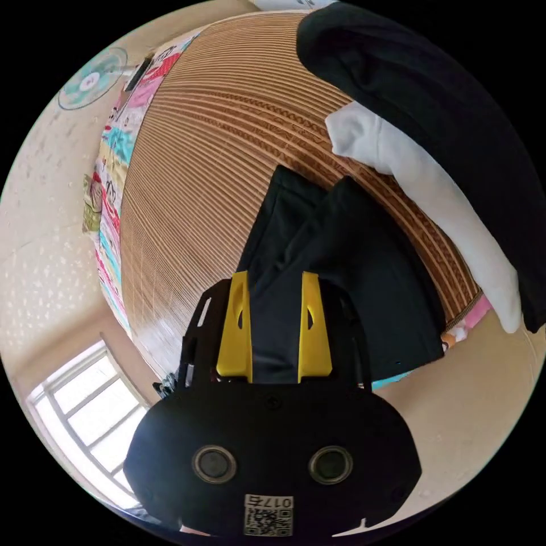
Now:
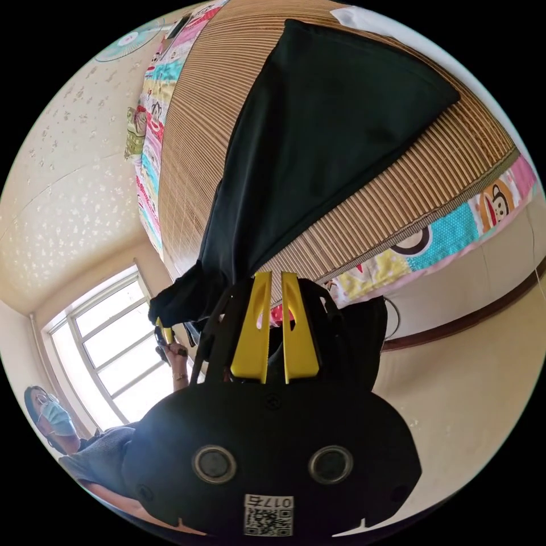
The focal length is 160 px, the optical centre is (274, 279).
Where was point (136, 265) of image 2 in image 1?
[103, 340]
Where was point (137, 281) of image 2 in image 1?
[106, 357]
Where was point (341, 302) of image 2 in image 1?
hidden
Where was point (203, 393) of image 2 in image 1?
on the gripper
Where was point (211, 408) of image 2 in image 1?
on the gripper
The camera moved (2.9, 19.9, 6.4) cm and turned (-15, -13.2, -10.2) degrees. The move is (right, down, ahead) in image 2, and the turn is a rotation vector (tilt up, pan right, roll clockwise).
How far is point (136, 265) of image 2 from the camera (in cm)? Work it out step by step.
Same point in image 1: (103, 340)
Lens distortion: too large to triangulate
Estimated depth ≈ 172.2 cm
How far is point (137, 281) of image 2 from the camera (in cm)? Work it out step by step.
Same point in image 1: (106, 357)
Lens distortion: too large to triangulate
Estimated depth ≈ 182.3 cm
